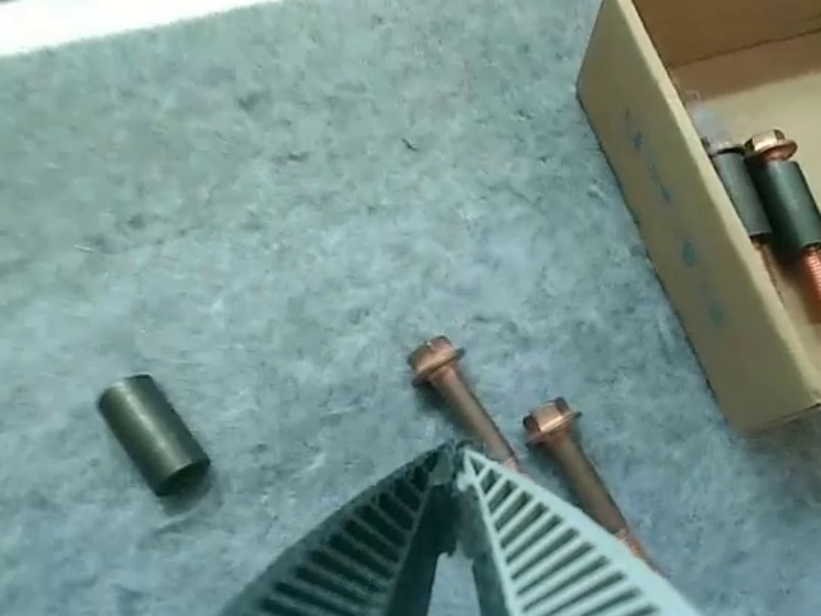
depth of the cardboard box
Report lengths in centimeters. Digits only.
22.9
What length does the loose sleeve have (centimeters)? Digits only.
3.8
How far away from the viewer does the loose sleeve sit (centimeters)? Digits only.
20.0
